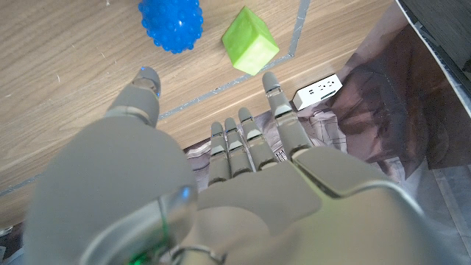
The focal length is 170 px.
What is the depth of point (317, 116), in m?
0.588
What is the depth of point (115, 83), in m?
0.253
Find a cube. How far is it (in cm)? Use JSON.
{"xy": [251, 42], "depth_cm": 21.5}
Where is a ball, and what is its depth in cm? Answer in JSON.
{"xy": [171, 26], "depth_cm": 15.4}
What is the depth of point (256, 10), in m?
0.233
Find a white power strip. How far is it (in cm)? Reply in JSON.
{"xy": [317, 90], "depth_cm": 53.8}
